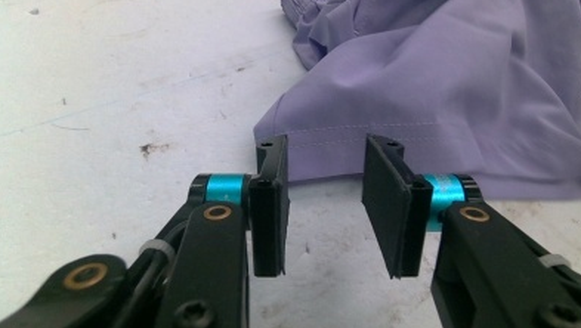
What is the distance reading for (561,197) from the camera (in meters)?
0.154

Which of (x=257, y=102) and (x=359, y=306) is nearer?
(x=359, y=306)

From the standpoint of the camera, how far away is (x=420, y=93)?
124 millimetres

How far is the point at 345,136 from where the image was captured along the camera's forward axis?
128mm

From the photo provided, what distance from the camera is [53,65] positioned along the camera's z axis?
0.186 meters

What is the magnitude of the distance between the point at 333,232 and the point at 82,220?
101 mm

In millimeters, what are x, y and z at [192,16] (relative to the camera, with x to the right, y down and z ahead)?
(-70, -106, 230)

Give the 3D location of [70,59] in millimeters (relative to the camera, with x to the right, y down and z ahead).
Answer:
(-130, -61, 190)

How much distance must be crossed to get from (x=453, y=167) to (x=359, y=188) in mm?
41

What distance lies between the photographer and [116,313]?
0.176ft

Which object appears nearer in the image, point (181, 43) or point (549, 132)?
point (549, 132)

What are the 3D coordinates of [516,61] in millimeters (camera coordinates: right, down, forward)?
(116, -53, 159)

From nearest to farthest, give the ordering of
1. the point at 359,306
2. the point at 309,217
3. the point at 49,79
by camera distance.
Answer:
1. the point at 359,306
2. the point at 309,217
3. the point at 49,79

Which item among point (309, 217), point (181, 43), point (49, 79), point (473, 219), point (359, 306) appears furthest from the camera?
point (181, 43)

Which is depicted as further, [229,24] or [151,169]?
[229,24]

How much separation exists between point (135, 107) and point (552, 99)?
0.217m

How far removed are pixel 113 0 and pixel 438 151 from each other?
24.7 centimetres

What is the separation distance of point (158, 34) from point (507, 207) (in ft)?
0.743

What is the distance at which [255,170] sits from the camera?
5.94 inches

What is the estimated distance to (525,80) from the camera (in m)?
0.161

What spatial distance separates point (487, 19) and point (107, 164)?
0.188m

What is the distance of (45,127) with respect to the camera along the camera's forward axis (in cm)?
15.7

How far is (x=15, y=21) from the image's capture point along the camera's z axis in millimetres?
210
